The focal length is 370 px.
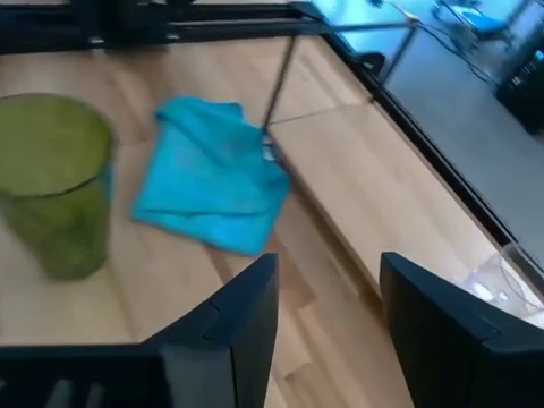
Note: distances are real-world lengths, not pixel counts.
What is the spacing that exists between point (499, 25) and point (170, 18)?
138.04 inches

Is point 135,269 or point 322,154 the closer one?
point 135,269

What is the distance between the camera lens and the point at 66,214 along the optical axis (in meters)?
0.261

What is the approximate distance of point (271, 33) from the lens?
2.284 ft

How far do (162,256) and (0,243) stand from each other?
0.481ft

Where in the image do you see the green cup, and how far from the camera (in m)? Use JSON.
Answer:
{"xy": [37, 183], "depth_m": 0.304}

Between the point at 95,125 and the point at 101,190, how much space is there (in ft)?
0.162

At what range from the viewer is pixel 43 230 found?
271 millimetres

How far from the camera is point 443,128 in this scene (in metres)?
2.256

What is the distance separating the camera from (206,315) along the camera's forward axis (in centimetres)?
6.8

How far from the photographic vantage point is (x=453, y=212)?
496 millimetres

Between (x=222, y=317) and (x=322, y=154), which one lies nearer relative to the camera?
(x=222, y=317)

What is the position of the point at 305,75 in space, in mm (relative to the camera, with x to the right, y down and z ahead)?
(61, -230, 654)

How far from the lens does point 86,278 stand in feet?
1.198

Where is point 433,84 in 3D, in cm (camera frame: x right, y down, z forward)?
(115.5, -85.4, 254.0)

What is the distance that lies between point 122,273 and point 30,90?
280 millimetres

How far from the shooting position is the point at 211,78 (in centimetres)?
58.1

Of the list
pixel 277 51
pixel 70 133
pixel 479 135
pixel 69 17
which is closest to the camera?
pixel 70 133
